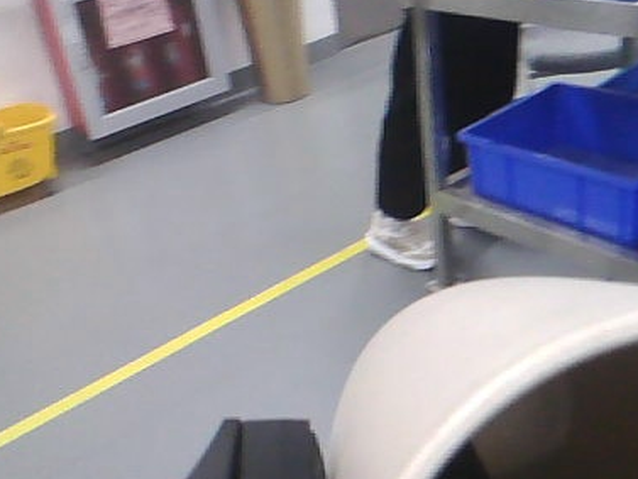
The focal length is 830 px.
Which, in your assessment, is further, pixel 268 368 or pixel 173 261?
pixel 173 261

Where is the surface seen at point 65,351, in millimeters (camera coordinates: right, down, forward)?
(-708, 313, 2351)

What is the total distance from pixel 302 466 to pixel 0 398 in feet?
7.523

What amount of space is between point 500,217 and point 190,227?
1385 mm

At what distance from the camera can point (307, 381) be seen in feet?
6.737

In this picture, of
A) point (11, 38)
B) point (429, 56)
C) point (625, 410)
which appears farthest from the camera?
point (11, 38)

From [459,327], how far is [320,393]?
1.923 m

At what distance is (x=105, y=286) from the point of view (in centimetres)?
264.5

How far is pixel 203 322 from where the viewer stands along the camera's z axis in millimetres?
2368

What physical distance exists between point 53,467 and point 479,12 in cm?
136.6

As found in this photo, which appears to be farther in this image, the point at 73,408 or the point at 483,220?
the point at 73,408

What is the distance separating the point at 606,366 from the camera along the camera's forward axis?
0.495 ft

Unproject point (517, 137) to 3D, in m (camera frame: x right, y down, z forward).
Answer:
(0.464, -0.237, 1.953)

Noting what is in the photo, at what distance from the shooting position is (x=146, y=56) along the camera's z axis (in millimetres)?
3597

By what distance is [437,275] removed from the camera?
82.16 inches

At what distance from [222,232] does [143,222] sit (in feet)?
1.134

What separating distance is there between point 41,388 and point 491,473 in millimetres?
2219

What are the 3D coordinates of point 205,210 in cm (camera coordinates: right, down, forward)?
(-40.6, -10.3, 301.9)

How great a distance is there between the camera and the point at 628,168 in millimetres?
1885

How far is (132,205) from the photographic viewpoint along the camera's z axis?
3159 millimetres

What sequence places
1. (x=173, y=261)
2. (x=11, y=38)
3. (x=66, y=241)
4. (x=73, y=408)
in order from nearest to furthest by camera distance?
(x=73, y=408) < (x=173, y=261) < (x=66, y=241) < (x=11, y=38)

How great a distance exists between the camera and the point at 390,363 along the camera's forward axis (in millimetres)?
126

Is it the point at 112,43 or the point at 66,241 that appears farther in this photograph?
the point at 112,43
